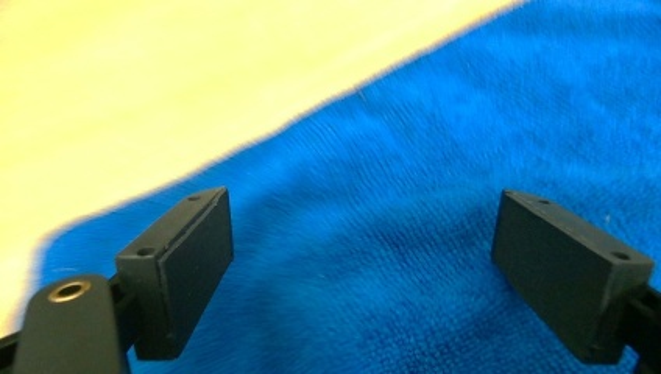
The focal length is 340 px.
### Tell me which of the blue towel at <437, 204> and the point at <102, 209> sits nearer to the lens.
blue towel at <437, 204>

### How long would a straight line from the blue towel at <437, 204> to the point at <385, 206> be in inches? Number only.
0.7

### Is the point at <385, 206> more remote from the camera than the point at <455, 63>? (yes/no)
No

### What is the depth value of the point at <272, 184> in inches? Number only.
5.5

